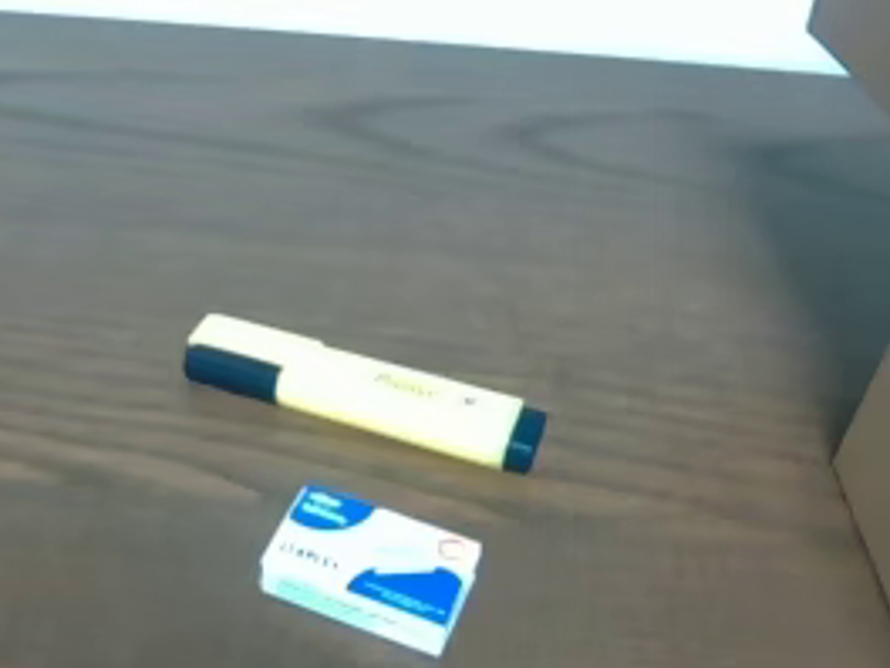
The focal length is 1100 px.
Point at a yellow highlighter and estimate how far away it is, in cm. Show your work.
Position in the image: (247, 359)
Endpoints: (191, 341), (538, 442)
Size in pixels = sqrt((538 - 191)^2 + (442 - 341)^2) = 361 px
Real size: about 11.4 cm
Depth = focal length * real size / size in pixels = 1100 * 11.4 / 361 = 34.7 cm
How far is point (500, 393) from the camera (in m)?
0.37
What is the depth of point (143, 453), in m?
0.34
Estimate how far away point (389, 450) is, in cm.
34.3
